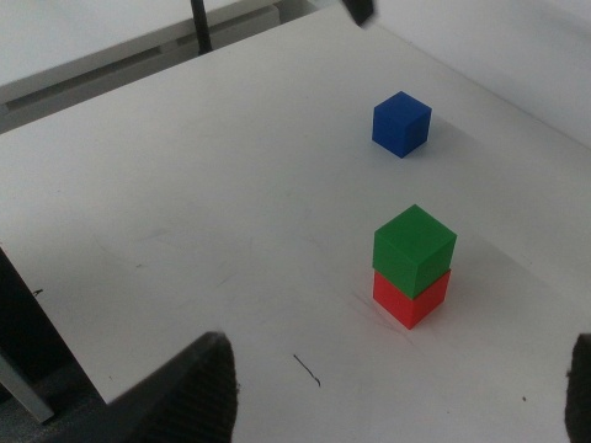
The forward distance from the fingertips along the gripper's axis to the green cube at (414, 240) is 336 mm.
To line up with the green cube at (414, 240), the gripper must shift right.
